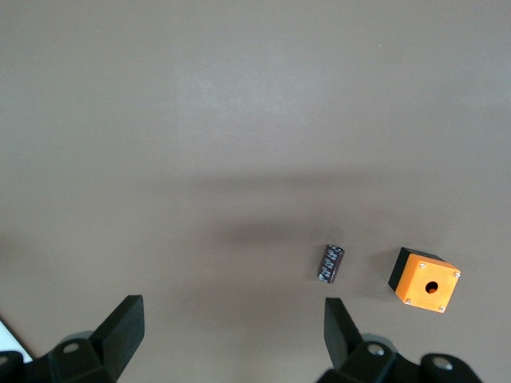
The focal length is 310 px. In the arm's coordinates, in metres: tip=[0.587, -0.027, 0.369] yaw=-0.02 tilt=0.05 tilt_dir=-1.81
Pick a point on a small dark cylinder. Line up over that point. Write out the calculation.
Small dark cylinder: at (331, 263)
Where the gripper would land: (251, 192)
Error right in the picture: about 0.135 m
Error up in the picture: about -0.120 m
Picture right, in the arm's axes = (cos(yaw), sin(yaw)) = (cos(-0.02), sin(-0.02)) = (1.000, -0.020)
Picture up, in the arm's axes = (-sin(yaw), cos(yaw)) = (0.020, 1.000)
Move = error right * picture right + error up * picture up = 0.135 * (1.000, -0.020) + (-0.120) * (0.020, 1.000) = (0.133, -0.123) m
Target = tip + move = (0.587, -0.027) + (0.133, -0.123) = (0.720, -0.150) m
Length of the move = sqrt(0.133^2 + (-0.123)^2) = 0.181 m
Lined up already (within 0.02 m)? 0.181 >= 0.02, so no
